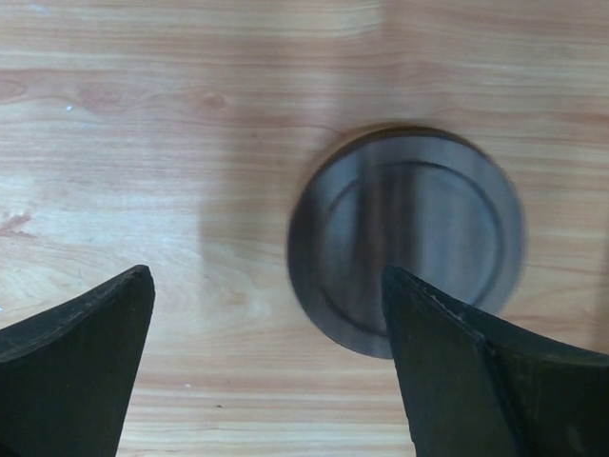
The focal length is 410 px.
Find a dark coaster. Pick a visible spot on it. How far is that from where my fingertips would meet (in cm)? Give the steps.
Where the fingertips would meet: pixel (251, 275), depth ≈ 14.9 cm
Dark coaster: pixel (407, 205), depth ≈ 16.7 cm
Ahead = object depth - fingertip depth = 16.7 - 14.9 = 1.8 cm
Right of the fingertips ≈ 6.3 cm
Down from the fingertips ≈ -2.7 cm
Total distance = √(ahead² + right² + down²) = √(1.8² + 6.3² + (-2.7)²) = 7.1 cm
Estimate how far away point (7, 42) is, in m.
0.17
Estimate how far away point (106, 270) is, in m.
0.19
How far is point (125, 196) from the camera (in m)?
0.18
